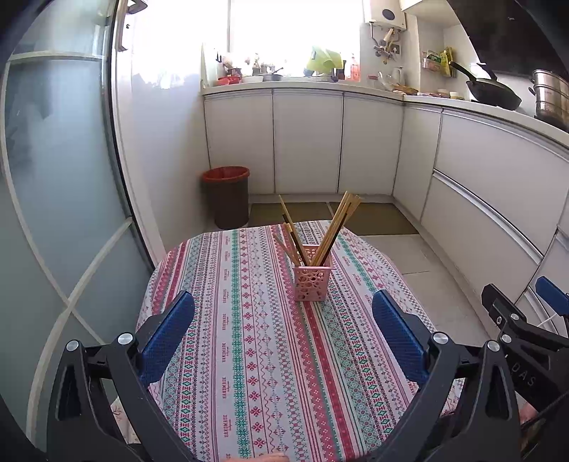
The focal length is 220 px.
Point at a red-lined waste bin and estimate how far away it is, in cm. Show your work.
Location: (227, 197)
Edges: (207, 197), (248, 197)
Apparent span = 248 − 207 = 41 px
Actual span ≈ 21.9 cm
Distance = focal length × actual span ÷ apparent span = 220 × 21.9 ÷ 41 = 117.5 cm
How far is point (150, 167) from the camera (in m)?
0.60
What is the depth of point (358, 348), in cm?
35.0
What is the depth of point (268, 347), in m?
0.36
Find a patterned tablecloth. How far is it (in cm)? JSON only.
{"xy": [249, 338], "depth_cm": 37.7}
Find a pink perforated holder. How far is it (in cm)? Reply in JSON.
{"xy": [313, 283], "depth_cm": 42.7}
